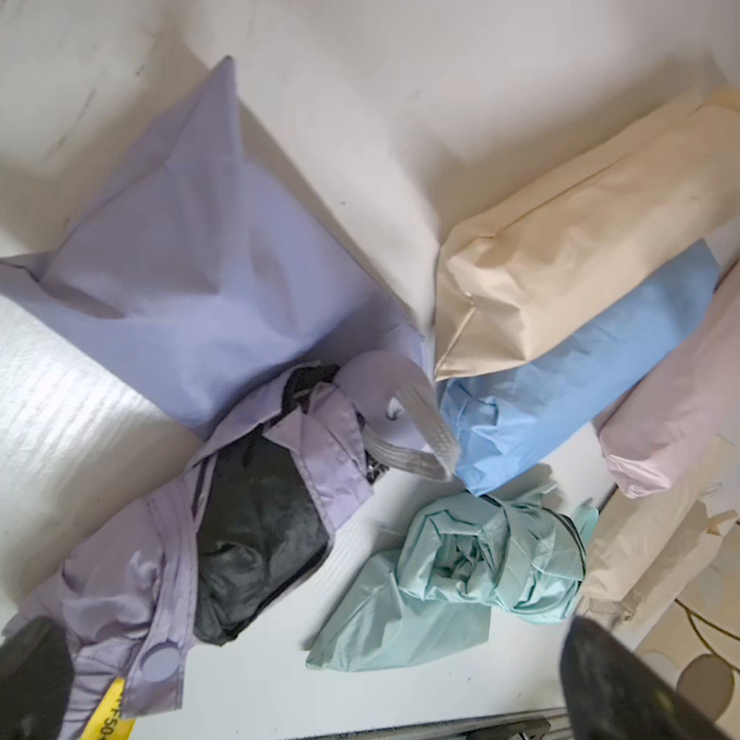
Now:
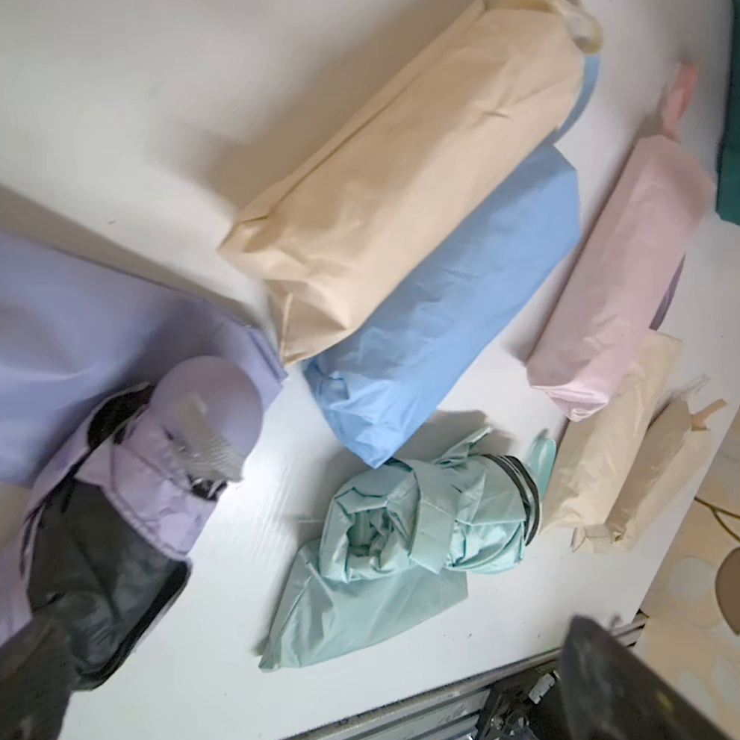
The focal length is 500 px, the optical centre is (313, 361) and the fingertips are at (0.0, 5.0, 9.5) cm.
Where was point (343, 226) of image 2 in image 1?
[560, 265]
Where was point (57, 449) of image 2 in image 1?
[236, 404]
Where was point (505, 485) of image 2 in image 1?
[569, 543]
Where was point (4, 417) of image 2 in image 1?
[224, 363]
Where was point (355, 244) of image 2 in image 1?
[565, 284]
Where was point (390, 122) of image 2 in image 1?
[612, 182]
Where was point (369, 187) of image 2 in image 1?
[587, 235]
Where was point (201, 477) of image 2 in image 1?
[376, 465]
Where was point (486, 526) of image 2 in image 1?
[552, 577]
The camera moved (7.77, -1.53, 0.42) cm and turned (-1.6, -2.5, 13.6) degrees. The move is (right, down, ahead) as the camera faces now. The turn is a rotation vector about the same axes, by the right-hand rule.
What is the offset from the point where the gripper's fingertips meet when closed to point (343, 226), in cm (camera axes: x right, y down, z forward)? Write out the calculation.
In image 1: (560, 265)
Lens distortion: small
With the camera's turn undone = (560, 265) rotated by (1.6, 2.5, -13.6) degrees = (557, 188)
Shift in x = 557 - 343 = 214 px
Pixels from centre = 557 - 313 = 244 px
Depth = (focal length * move right - pixels from centre * move ahead) / shift = (500 * 7.77 - 244 * 0.42) / 214 = (3885 - 102.48) / 214 = 3782.52 / 214 = 17.7 cm
Right of the camera: about 1.1 cm
Down from the camera: about -4.5 cm
From the fingertips = (right, down, depth) - fingertips = (1.1, -4.5, 17.7) - (0.0, 5.0, 9.5) = (1.1, -9.5, 8.2) cm
Between the fingers? no
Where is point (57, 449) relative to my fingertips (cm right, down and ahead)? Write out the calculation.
In image 1: (236, 404)
Lens distortion: small
With the camera's turn undone = (236, 404) rotated by (1.6, 2.5, -13.6) degrees = (269, 404)
Shift in x = 269 - 57 = 212 px
Pixels from centre = 269 - 313 = -44 px
Depth = (focal length * move right - pixels from centre * move ahead) / shift = (500 * 7.77 - (-44) * 0.42) / 212 = (3885 - (-18.48)) / 212 = 3903.48 / 212 = 18.4 cm
Right of the camera: about -9.4 cm
Down from the camera: about 3.0 cm
From the fingertips = (right, down, depth) - fingertips = (-9.4, 3.0, 18.4) - (0.0, 5.0, 9.5) = (-9.4, -2.0, 8.9) cm
Between the fingers? no
